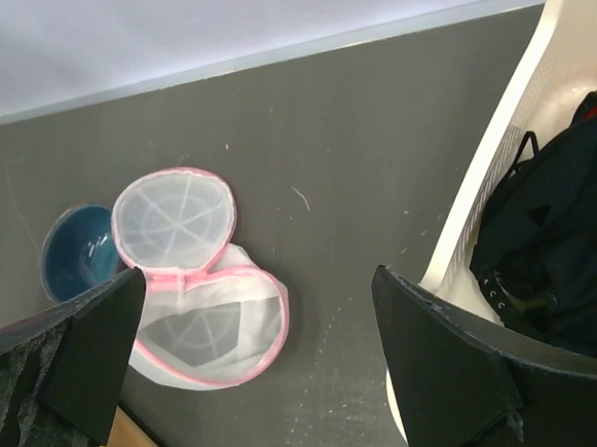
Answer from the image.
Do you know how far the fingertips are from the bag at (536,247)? I'd put it at 11.7 inches.
